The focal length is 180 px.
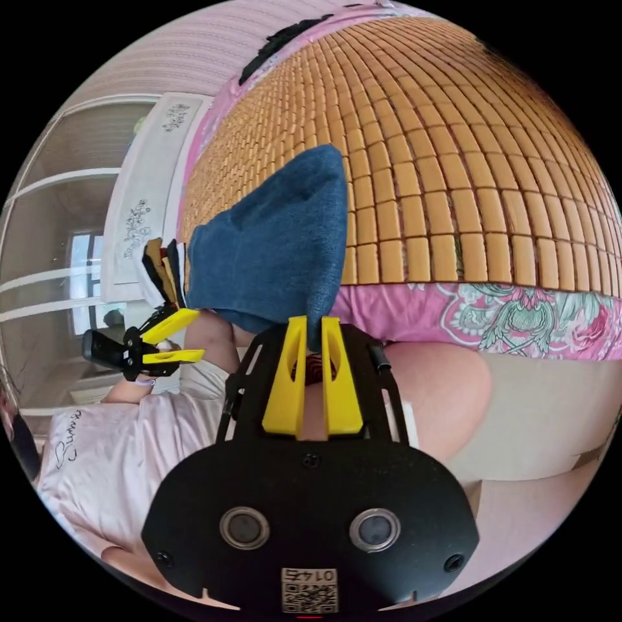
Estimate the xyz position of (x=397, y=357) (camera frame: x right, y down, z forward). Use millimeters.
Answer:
(85, 40, 168)

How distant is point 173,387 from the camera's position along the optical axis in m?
1.12

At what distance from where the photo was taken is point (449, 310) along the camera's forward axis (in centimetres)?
13.5

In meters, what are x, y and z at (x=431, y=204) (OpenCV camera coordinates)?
(0.103, -0.098, 0.120)

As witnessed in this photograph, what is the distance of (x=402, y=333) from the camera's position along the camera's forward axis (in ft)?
0.58

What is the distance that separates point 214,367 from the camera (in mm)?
430

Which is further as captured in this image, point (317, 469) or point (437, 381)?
point (437, 381)

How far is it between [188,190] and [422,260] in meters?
1.20

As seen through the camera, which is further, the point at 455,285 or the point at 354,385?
the point at 455,285

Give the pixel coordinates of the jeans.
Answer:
(271, 246)

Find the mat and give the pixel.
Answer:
[453, 162]

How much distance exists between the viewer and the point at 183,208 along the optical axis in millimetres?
812

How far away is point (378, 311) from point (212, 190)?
2.025 feet

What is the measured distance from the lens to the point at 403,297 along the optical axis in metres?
0.16

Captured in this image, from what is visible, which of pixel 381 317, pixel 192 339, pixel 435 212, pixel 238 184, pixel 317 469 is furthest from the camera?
pixel 192 339

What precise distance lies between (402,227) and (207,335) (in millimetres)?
564

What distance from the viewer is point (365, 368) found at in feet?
0.26

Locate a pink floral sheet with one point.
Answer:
(518, 317)

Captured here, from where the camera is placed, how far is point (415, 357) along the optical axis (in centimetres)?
15.4

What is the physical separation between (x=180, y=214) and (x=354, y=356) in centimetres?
135.6
